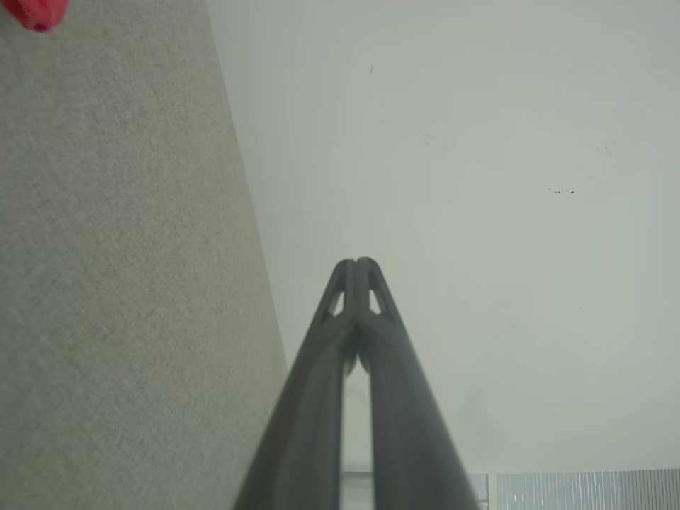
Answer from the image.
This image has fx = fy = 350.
what is distance of the spot at <59, 263> to the camera
Give it in metres. No need to be exact. Number only.
Answer:
0.16
what is distance of the spot at <3, 118> to the camera
Give it in metres. No need to be exact. Number only.
Answer:
0.13
what is distance of the spot at <518, 326> to the camera
Give it in metres. No need to be exact. Number only.
Answer:
0.79
